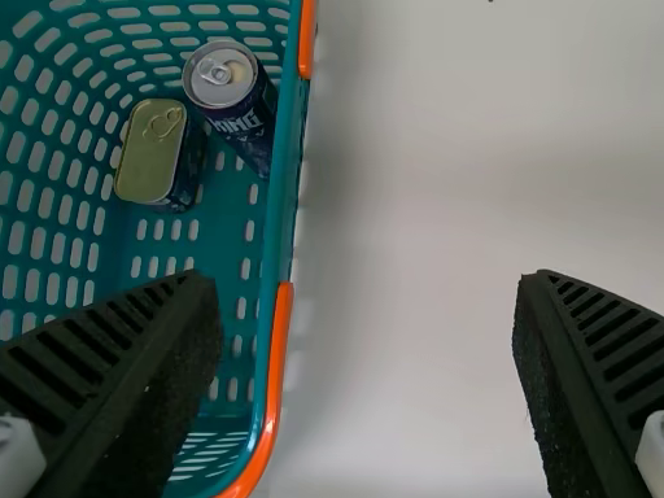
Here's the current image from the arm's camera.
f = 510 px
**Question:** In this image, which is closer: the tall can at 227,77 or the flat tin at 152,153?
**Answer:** the tall can

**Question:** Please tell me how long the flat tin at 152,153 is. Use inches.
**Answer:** 4.0 inches

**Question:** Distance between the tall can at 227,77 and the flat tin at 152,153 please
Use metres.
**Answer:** 0.151 metres

